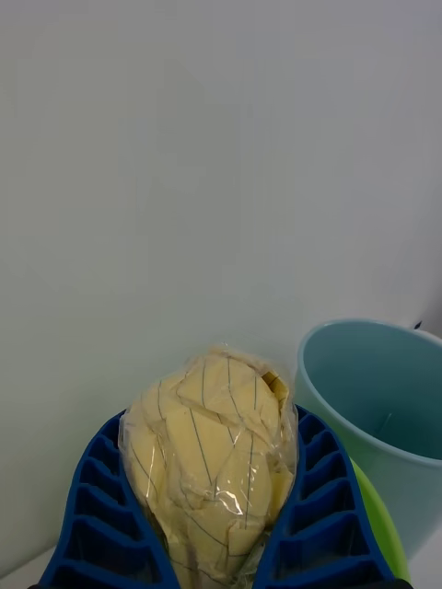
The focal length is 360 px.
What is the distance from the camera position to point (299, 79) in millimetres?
314

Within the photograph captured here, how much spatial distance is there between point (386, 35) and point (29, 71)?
1.112 feet

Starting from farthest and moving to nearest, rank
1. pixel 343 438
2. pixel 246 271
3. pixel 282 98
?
pixel 246 271 → pixel 282 98 → pixel 343 438

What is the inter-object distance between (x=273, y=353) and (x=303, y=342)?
157 mm

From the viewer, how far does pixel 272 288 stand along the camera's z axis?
0.415 metres

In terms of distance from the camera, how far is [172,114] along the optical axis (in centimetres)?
25.9

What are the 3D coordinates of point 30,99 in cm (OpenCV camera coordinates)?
(-10.8, -11.3, 20.6)

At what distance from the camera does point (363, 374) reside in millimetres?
389

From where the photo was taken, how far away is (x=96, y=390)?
0.324 m

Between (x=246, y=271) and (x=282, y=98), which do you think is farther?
(x=246, y=271)

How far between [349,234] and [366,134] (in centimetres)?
11.9

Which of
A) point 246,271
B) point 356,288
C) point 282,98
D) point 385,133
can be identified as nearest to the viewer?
point 282,98

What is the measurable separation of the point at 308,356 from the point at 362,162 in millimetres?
242

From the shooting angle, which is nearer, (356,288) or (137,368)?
(137,368)

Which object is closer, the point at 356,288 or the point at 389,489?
the point at 389,489

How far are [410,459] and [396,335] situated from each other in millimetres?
158

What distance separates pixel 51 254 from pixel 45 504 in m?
0.252

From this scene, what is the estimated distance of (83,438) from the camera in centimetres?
33.6

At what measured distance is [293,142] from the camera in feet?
1.117

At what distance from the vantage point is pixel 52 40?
0.658 feet

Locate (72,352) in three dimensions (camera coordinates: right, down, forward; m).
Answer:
(-0.120, 0.045, 0.293)

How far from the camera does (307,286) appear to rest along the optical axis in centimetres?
45.7

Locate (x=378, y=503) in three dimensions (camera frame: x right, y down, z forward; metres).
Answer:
(0.088, 0.115, 0.199)
